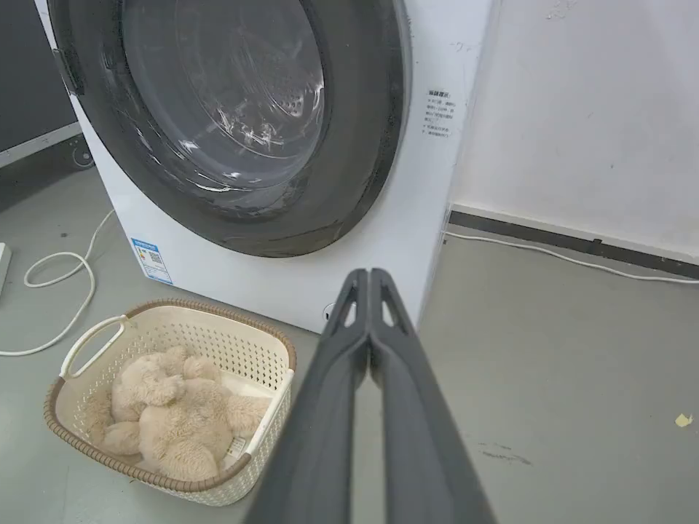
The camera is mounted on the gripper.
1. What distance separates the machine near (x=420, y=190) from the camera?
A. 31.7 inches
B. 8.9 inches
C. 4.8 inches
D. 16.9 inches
D
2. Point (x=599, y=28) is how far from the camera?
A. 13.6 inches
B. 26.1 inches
B
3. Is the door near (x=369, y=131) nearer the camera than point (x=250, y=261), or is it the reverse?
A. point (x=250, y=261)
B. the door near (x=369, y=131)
B
